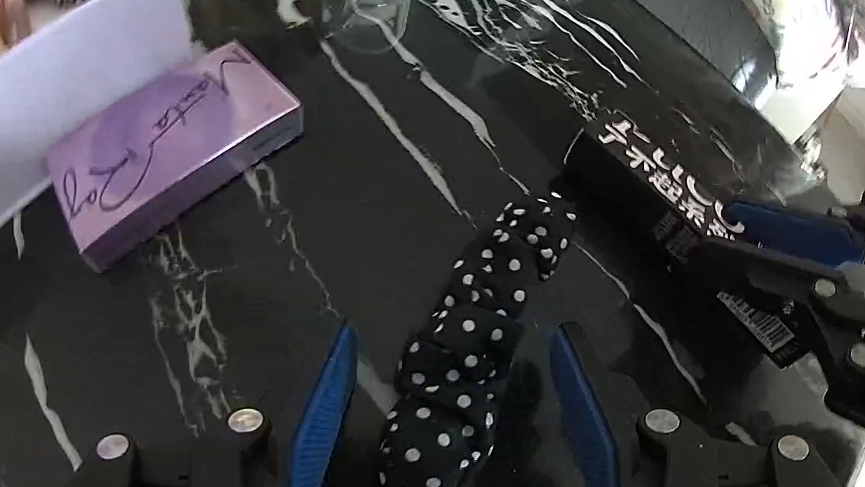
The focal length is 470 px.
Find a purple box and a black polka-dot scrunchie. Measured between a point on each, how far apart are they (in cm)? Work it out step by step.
Purple box: pixel (173, 142), depth ≈ 13.3 cm
Black polka-dot scrunchie: pixel (452, 372), depth ≈ 10.7 cm
Gap in the image plane ≈ 10.9 cm
Depth gap = 13.3 - 10.7 = 2.6 cm
Distance = √(gap in the image plane² + depth gap²) = √(10.9² + 2.6²) = 11.2 cm
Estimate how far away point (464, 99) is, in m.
0.187
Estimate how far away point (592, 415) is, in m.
0.081
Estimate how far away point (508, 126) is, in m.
0.184
